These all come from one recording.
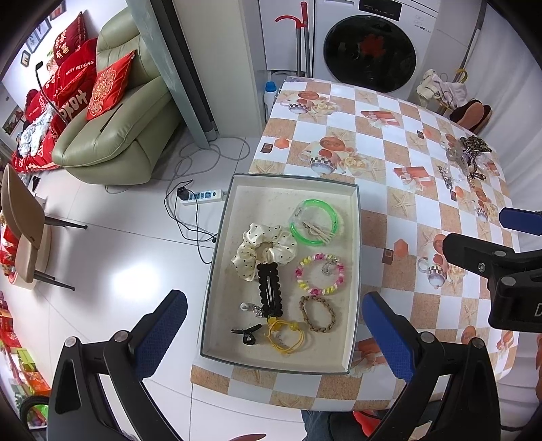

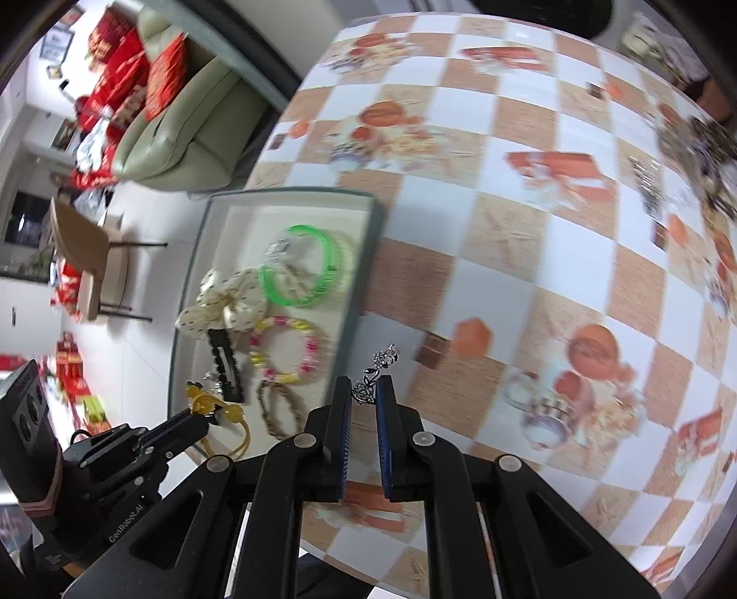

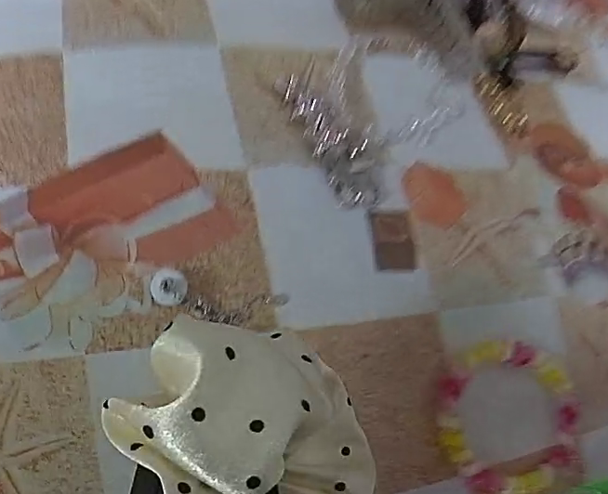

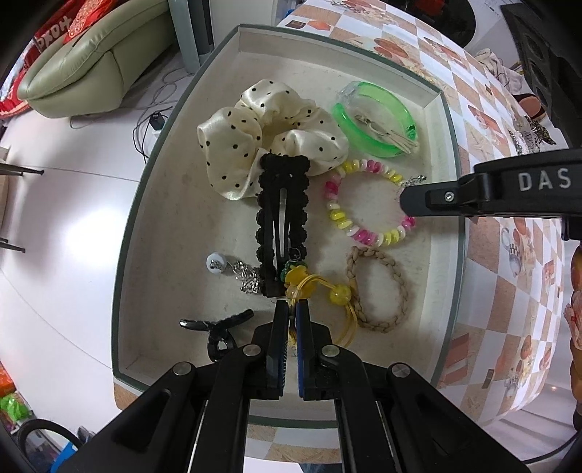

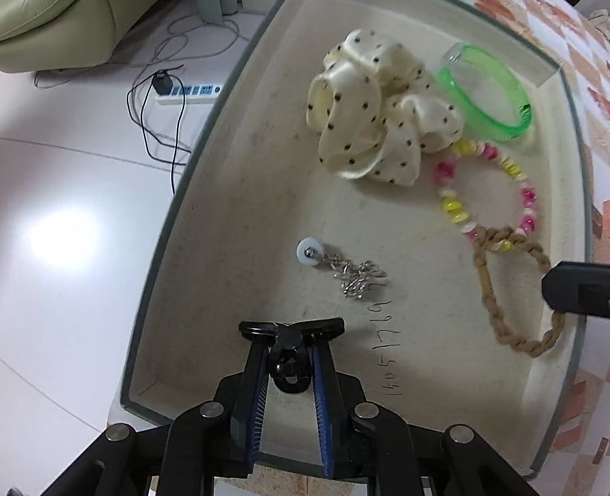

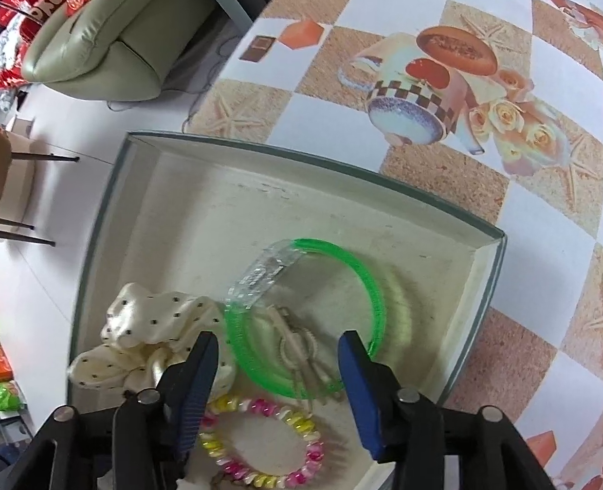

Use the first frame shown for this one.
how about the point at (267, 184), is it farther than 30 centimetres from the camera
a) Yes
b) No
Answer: a
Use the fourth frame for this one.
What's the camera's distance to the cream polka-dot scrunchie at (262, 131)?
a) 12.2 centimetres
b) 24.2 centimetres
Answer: a
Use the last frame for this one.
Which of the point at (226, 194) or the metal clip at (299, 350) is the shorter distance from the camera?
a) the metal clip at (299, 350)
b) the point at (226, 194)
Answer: a
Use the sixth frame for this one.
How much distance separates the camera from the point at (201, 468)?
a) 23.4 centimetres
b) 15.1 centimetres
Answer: b
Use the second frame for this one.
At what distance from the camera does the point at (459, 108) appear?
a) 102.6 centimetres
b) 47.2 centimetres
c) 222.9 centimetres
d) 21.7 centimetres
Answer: d
